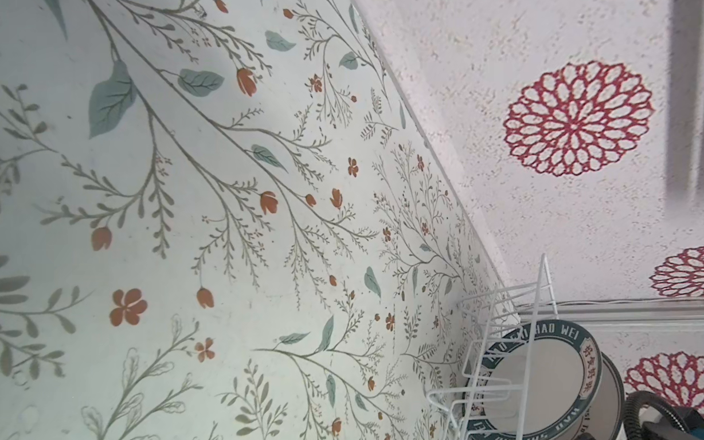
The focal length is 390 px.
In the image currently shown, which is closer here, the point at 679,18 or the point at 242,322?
the point at 242,322

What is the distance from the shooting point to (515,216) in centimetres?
63.7

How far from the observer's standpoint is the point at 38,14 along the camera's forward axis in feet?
0.600

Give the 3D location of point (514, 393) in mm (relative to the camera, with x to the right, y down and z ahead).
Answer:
(199, 200, 438)

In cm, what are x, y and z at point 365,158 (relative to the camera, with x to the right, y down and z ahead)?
(1.4, -5.2, 37.1)

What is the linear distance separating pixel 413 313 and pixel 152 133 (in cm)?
28.8

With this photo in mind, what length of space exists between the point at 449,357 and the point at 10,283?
42.2cm

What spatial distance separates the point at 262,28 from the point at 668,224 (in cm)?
62.3

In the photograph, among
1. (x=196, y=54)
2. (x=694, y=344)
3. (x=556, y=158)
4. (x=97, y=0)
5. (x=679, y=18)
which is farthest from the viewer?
(x=694, y=344)

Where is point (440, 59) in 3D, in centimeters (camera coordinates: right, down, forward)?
(10.6, -17.6, 46.7)

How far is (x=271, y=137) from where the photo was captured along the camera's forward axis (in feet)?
0.914

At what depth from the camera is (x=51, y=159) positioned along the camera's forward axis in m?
0.177

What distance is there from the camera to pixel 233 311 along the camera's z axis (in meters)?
0.232

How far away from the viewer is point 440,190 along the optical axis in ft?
1.664

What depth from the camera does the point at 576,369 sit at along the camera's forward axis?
0.398m

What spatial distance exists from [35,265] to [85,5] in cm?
11.4

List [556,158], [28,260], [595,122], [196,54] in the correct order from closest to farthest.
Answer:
[28,260] → [196,54] → [595,122] → [556,158]

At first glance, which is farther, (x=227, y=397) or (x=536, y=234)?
(x=536, y=234)

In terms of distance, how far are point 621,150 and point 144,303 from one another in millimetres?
555

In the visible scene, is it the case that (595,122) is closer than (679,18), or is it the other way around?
(679,18)

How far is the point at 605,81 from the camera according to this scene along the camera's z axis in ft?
1.403

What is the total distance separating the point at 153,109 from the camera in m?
0.216

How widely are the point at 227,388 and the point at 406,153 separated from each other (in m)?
0.304
